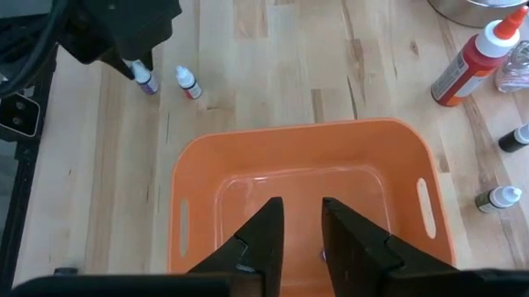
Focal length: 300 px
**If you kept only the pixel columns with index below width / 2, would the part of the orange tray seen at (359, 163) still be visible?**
No

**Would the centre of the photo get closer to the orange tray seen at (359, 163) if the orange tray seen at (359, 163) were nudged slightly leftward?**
Yes

